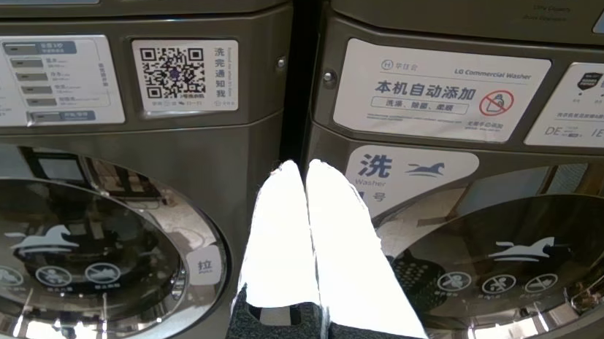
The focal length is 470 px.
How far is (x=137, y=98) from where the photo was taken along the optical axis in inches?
19.02

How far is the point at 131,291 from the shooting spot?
0.770 meters

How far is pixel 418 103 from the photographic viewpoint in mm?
501

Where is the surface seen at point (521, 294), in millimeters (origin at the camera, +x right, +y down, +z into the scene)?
(386, 224, 858)

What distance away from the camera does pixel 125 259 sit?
0.708 m

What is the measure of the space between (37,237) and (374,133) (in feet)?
1.607

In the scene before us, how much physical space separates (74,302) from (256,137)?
18.33 inches

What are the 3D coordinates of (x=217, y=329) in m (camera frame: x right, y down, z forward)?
(-0.169, 0.315, 0.900)

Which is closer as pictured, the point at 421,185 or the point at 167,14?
the point at 167,14

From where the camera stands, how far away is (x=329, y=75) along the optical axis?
498mm

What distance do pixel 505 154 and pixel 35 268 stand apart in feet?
2.220

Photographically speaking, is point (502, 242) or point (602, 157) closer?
point (602, 157)

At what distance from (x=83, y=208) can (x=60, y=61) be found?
24.7 cm

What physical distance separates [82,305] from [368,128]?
0.577 m

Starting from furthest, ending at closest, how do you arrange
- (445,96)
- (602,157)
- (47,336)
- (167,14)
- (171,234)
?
(47,336), (171,234), (602,157), (445,96), (167,14)

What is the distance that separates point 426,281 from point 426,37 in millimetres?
457

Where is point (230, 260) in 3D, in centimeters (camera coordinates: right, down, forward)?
(-11.7, 14.6, 74.2)

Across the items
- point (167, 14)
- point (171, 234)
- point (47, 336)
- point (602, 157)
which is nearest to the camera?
point (167, 14)

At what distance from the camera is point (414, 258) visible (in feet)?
2.380

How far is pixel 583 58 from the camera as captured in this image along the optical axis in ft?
1.552

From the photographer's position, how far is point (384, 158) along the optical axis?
558 mm

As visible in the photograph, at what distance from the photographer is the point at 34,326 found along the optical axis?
2.548 ft
